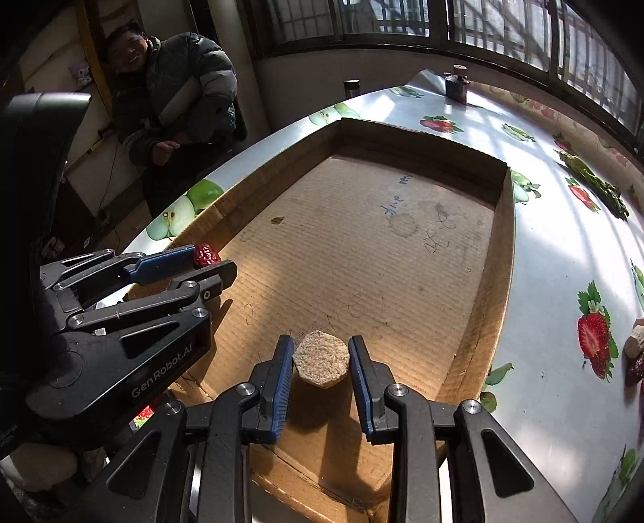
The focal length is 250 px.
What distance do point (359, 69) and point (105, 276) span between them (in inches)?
60.63

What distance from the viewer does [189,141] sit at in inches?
28.12

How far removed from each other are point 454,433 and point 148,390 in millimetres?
104

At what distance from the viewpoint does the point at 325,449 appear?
0.105 meters

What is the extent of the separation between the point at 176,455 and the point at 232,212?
186mm

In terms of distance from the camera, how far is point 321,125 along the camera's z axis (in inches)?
11.76

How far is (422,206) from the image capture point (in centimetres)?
19.3

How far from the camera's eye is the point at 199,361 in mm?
142

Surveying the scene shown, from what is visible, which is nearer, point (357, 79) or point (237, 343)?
point (237, 343)

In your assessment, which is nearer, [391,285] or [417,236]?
[391,285]

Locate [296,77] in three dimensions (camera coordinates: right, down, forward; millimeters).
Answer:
(-148, -1368, 1276)

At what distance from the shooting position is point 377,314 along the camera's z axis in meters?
0.144

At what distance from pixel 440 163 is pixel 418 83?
43.6 cm

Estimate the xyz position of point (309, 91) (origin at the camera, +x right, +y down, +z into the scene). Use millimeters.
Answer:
(-57, -1260, 1328)

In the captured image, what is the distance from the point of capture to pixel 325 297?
0.156 m

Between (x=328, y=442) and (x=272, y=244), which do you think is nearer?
(x=328, y=442)

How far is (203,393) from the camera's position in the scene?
12.9 centimetres
